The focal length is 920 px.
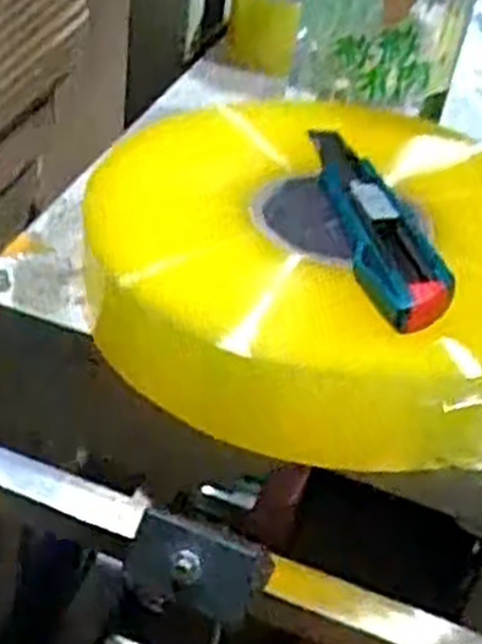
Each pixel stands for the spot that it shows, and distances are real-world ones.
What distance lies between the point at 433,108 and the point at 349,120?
0.181 ft

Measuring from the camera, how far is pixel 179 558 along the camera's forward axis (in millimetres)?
389

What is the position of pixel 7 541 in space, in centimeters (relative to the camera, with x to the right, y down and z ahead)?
(-19.0, 18.0, 72.9)

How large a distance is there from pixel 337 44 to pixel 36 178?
0.259 metres

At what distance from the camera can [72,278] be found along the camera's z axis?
1.530 ft

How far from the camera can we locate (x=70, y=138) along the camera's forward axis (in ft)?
2.263

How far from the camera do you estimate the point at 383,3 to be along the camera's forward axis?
20.04 inches

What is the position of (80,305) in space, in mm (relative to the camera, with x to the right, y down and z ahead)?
(-80, -8, 455)

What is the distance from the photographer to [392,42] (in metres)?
0.521

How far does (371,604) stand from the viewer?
41.2 cm

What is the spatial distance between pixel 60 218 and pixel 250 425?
0.188 m

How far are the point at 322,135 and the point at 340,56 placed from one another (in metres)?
0.052

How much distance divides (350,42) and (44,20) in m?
0.205

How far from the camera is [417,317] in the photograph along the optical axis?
37.3cm

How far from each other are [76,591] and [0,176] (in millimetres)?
352

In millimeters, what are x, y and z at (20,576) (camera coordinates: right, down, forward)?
(-183, 211, 742)

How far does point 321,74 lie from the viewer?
551 millimetres

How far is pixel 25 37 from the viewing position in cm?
57.9
